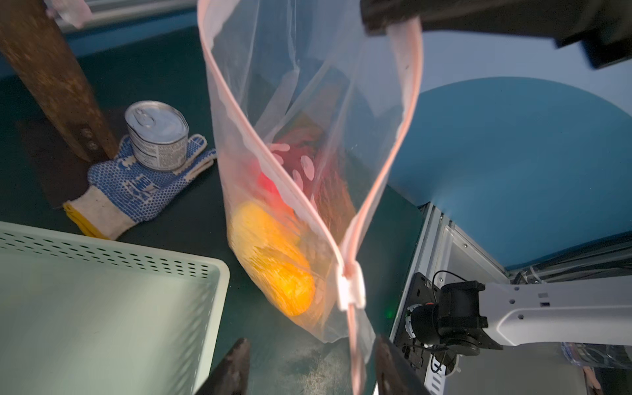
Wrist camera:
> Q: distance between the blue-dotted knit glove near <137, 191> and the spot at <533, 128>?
About 66.5 centimetres
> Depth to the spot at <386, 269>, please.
About 45.4 centimetres
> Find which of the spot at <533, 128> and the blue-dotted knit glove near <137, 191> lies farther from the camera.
The spot at <533, 128>
